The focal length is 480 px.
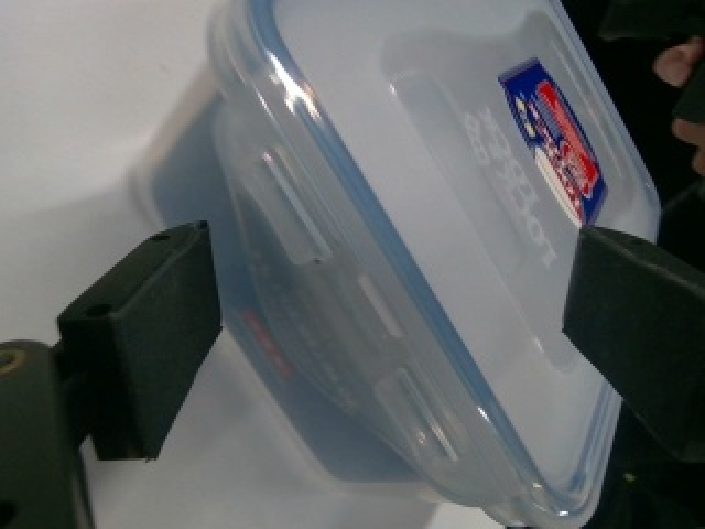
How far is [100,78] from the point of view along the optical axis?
0.417 feet

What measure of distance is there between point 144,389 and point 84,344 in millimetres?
11

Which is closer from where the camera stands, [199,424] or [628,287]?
[628,287]

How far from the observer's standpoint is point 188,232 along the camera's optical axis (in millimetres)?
96

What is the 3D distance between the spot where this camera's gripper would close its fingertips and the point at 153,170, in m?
0.066

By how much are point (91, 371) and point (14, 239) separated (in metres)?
0.051

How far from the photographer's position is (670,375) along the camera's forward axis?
0.078m

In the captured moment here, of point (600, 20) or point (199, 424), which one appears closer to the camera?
point (199, 424)

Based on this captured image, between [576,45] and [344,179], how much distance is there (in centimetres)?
16.5

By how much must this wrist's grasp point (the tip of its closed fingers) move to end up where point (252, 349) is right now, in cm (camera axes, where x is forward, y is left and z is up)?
(1.8, 3.3, -2.7)

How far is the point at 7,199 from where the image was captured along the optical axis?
0.103 metres

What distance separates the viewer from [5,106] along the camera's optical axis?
0.109m

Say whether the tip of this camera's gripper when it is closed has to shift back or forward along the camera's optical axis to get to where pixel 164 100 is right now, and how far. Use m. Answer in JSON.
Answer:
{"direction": "forward", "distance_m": 0.031}

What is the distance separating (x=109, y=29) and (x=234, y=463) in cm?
12.2

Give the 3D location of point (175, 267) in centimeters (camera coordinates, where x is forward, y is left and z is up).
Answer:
(8.4, 3.1, -0.1)

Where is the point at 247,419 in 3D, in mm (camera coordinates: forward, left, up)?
(125, 27, -40)

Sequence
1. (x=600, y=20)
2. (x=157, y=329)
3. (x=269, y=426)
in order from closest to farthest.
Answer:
(x=157, y=329), (x=269, y=426), (x=600, y=20)

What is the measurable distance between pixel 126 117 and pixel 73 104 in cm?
1.3

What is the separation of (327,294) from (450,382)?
2.8 centimetres

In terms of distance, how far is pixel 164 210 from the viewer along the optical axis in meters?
0.125

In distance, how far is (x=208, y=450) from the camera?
11.5 cm

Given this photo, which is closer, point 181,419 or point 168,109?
point 181,419

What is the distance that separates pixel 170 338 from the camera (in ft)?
0.271

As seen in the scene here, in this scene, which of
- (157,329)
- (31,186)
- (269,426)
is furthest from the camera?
(269,426)

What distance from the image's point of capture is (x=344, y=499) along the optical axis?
0.448ft

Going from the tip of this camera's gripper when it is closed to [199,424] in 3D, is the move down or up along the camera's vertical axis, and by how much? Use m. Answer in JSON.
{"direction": "down", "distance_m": 0.043}

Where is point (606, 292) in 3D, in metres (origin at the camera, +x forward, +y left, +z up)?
(0.092, -0.049, -0.005)
